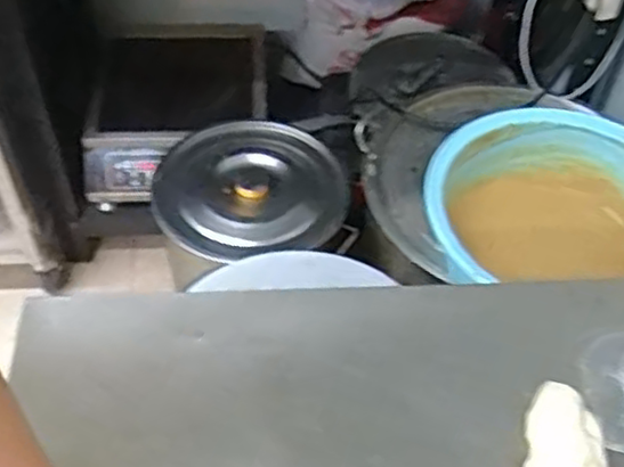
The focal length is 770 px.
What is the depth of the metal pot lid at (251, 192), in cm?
127.7
